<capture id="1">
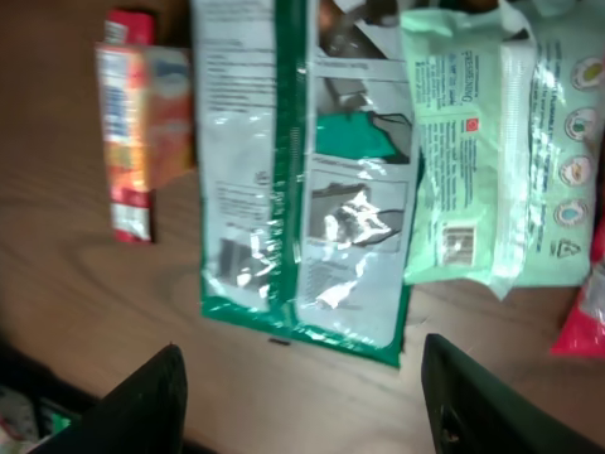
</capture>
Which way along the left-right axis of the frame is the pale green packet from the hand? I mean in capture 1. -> right
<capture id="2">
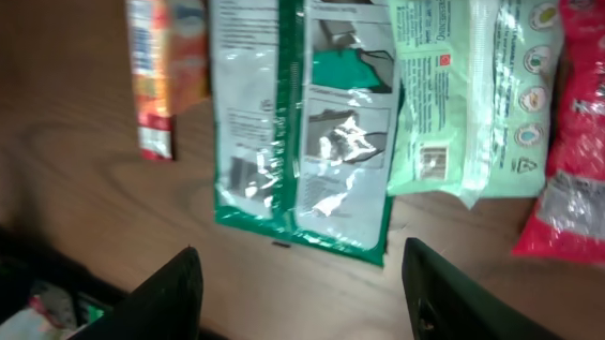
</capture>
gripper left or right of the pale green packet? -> left
